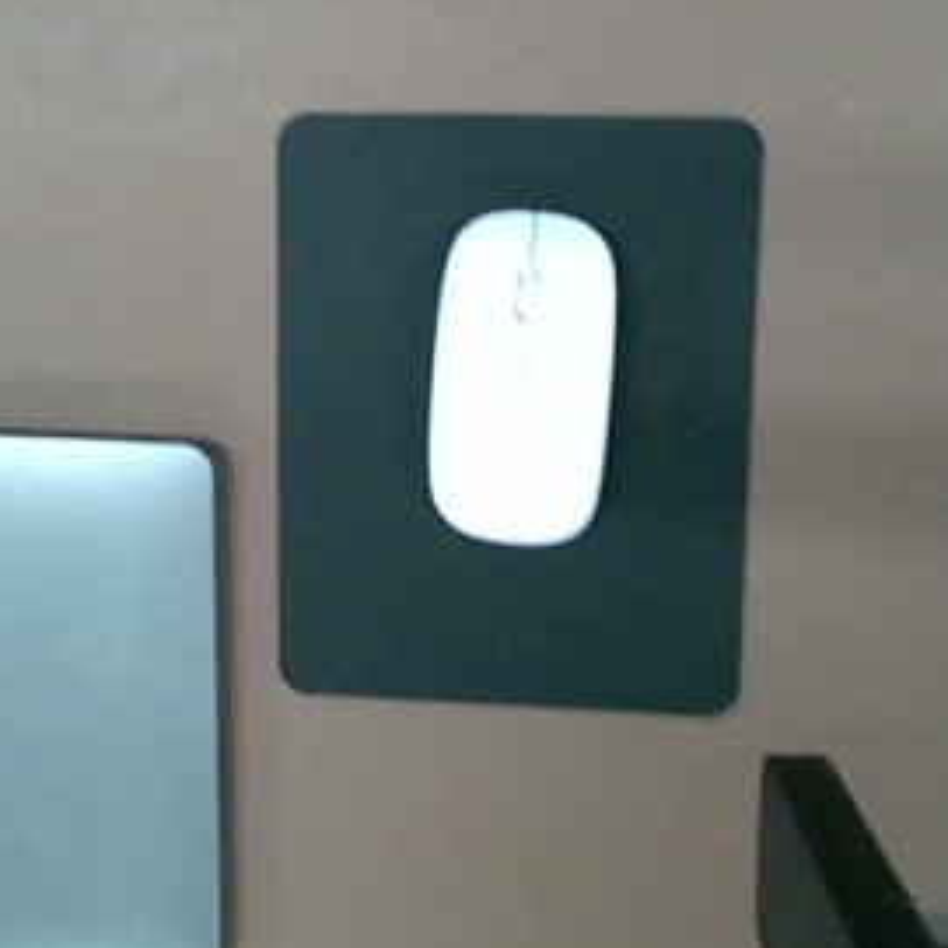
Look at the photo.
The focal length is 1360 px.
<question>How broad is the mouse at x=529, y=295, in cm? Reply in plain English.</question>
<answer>The width of the mouse at x=529, y=295 is 5.9 centimetres.</answer>
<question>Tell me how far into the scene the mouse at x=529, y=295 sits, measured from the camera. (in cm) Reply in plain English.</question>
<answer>The camera is separated from the mouse at x=529, y=295 by 44.8 centimetres.</answer>
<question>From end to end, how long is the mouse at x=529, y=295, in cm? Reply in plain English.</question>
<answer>Along its longest axis, the mouse at x=529, y=295 measures 11.2 centimetres.</answer>
